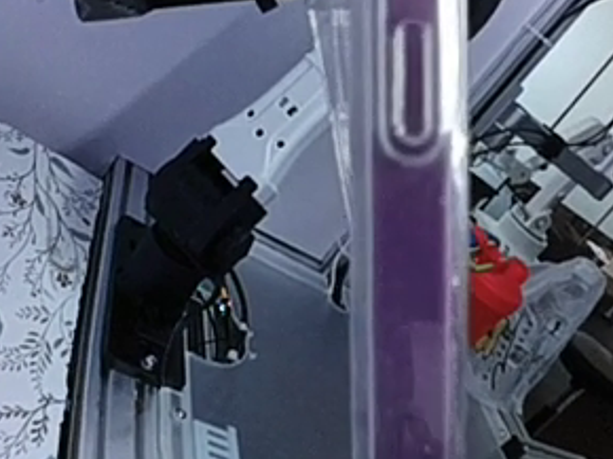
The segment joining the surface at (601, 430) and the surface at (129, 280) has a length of 2.07m.
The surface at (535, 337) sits 0.83m from the camera.
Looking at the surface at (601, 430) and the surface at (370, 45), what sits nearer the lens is the surface at (370, 45).
